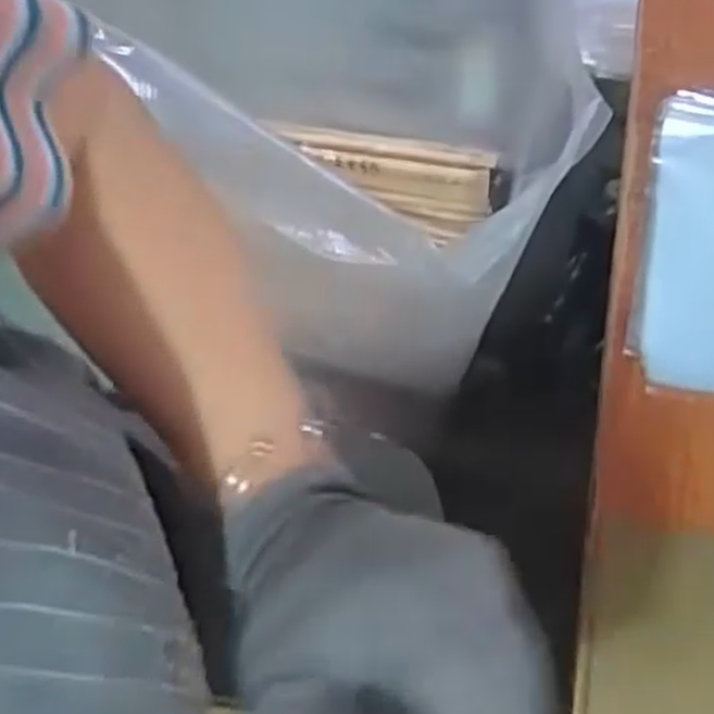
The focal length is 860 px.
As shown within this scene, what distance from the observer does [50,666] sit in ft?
0.725

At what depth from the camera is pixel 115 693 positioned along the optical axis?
232 millimetres

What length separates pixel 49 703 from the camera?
0.222 m

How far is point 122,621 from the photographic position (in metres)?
0.234

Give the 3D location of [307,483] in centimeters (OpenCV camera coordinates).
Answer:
(-1.5, 4.2, 34.1)

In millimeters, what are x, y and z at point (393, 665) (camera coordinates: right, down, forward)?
(14, 85, 275)

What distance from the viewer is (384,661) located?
0.906 ft

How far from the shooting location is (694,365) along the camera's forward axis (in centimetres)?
46.9

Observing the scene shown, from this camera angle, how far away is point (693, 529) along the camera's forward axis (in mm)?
459

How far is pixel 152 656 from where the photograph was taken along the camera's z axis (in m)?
0.244

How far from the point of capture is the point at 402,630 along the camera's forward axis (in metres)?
0.278
